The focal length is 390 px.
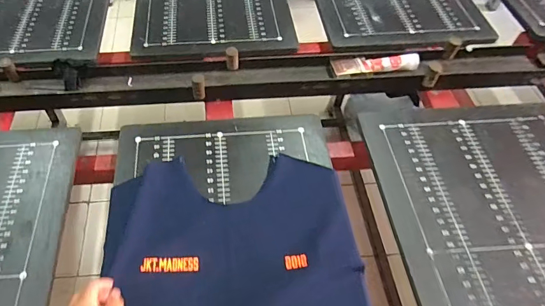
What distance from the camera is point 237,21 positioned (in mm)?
986

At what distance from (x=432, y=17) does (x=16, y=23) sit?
42.82 inches

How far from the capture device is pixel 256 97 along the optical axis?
0.859 metres

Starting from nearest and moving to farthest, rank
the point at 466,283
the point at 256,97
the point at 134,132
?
the point at 466,283
the point at 134,132
the point at 256,97

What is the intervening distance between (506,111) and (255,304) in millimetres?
676

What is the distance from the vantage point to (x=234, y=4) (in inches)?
40.42

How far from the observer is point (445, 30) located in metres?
1.008

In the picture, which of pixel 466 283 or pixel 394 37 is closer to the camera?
pixel 466 283

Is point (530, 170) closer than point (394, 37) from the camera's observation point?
Yes

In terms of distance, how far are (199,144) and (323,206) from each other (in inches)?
10.12

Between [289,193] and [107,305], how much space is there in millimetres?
345

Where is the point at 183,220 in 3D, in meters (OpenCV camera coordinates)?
(-0.153, 0.114, 0.663)

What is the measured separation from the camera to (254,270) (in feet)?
2.073

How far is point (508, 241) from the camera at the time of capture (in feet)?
2.331

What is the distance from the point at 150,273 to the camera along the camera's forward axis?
0.604m

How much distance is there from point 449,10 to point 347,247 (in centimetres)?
75.8

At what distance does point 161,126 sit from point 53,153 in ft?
0.699

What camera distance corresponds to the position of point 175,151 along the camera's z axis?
73.8 centimetres

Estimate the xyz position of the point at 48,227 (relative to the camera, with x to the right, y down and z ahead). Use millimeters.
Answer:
(-381, 127, 631)

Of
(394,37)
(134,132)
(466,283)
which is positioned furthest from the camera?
(394,37)

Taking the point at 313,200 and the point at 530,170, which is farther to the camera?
the point at 530,170

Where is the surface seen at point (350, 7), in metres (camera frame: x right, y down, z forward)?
(0.201, -0.388, 1.049)

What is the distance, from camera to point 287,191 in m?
0.707
